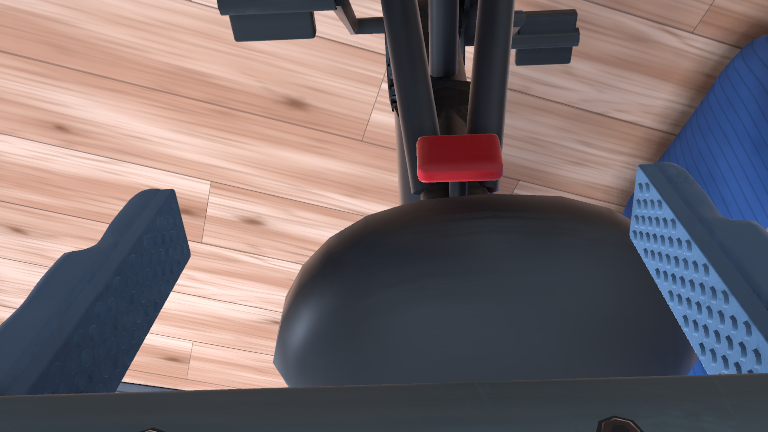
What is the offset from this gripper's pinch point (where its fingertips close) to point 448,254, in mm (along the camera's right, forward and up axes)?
(15, 36, -13)

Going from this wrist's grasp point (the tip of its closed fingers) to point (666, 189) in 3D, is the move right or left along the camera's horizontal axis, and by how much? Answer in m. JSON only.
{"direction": "right", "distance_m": 0.056}

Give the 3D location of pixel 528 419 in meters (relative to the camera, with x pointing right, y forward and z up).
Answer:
(0.015, 0.071, -0.022)

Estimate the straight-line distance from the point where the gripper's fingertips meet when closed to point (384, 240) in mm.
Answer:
41

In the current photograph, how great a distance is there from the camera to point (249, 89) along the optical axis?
100.1cm

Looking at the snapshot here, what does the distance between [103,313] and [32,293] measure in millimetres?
14

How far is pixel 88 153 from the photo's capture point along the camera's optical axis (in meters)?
1.093

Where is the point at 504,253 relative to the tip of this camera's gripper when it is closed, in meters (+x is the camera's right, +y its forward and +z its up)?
(0.031, 0.034, -0.012)

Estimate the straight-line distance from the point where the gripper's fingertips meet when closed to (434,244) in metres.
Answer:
0.039

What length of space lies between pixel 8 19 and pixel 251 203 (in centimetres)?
45.5

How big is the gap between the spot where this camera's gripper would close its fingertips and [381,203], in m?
0.994

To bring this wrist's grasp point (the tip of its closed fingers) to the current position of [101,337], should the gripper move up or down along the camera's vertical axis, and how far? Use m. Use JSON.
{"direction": "down", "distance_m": 0.024}

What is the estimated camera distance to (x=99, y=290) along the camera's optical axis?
4.89 inches

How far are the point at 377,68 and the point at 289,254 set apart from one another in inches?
17.24

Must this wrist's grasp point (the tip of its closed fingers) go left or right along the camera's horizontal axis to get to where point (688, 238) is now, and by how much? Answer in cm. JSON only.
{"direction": "right", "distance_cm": 5.4}

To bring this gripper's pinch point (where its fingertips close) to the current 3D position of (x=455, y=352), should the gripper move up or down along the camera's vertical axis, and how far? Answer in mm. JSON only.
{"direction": "down", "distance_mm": 45}

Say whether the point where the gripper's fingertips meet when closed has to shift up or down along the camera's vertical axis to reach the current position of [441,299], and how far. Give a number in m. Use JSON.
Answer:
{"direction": "down", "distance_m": 0.027}

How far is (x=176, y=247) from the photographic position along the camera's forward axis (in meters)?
0.161

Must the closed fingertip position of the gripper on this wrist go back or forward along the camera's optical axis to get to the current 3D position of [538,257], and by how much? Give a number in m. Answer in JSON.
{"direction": "forward", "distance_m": 0.034}

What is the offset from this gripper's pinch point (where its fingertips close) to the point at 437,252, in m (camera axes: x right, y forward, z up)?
(0.012, 0.036, -0.012)
